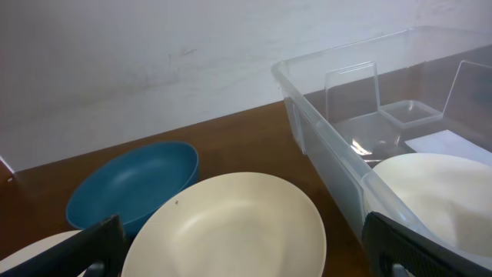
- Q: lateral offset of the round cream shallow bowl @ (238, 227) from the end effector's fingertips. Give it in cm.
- That's 1.0 centimetres to the left.
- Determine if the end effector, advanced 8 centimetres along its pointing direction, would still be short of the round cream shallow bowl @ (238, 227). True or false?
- true
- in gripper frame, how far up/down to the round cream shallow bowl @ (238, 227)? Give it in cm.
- Go 16.5 centimetres down.
